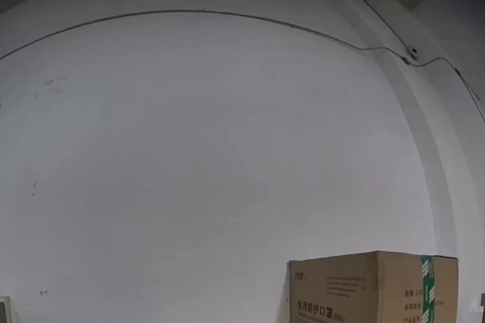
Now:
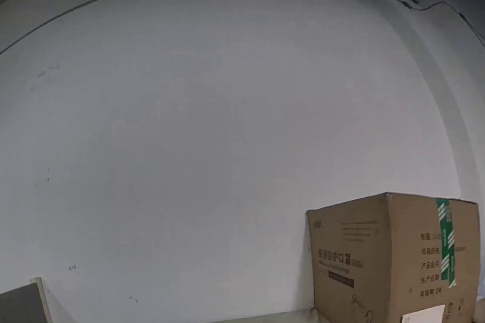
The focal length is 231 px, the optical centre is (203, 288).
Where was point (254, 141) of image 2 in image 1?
[245, 188]
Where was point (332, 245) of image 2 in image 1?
[314, 298]
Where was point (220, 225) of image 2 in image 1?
[202, 269]
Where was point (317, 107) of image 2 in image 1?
[309, 160]
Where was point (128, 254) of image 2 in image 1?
[103, 288]
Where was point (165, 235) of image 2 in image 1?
[144, 272]
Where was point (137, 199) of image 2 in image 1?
[120, 232]
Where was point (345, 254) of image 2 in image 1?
[327, 308]
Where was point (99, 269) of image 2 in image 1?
[71, 298]
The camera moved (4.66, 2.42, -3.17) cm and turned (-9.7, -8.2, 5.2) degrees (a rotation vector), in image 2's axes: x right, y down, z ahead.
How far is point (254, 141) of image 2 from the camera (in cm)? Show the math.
Match in image 1: (245, 188)
Lens distortion: too large to triangulate
Depth ≈ 96.0 cm
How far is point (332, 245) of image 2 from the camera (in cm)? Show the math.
Match in image 1: (314, 298)
Lens distortion: too large to triangulate
Depth ≈ 82.4 cm
